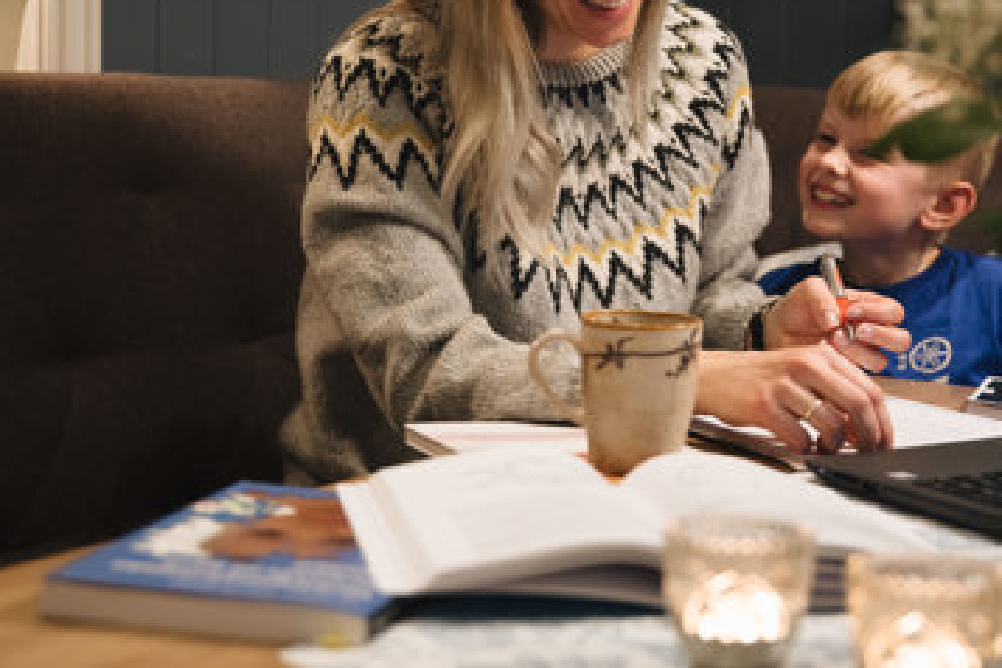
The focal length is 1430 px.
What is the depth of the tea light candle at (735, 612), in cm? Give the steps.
Endpoints: (681, 607), (789, 607)
True span: about 4.8 cm
Apparent span = 789 - 681 = 108 px
Distance = focal length * true span / apparent span = 1430 * 4.8 / 108 = 63.6 cm
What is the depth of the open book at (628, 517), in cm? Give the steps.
Endpoints: (350, 528), (899, 517)
True span: about 29.1 cm
Apparent span = sqrt((899 - 350)^2 + (528 - 517)^2) = 549 px
Distance = focal length * true span / apparent span = 1430 * 29.1 / 549 = 75.8 cm
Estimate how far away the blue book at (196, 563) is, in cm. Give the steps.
Endpoints: (48, 576), (391, 605)
True span: about 16.5 cm
Apparent span = sqrt((391 - 48)^2 + (605 - 576)^2) = 344 px
Distance = focal length * true span / apparent span = 1430 * 16.5 / 344 = 68.6 cm
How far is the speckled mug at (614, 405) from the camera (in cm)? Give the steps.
Endpoints: (528, 369), (698, 369)
True span: about 11.1 cm
Apparent span = 698 - 528 = 170 px
Distance = focal length * true span / apparent span = 1430 * 11.1 / 170 = 93.4 cm
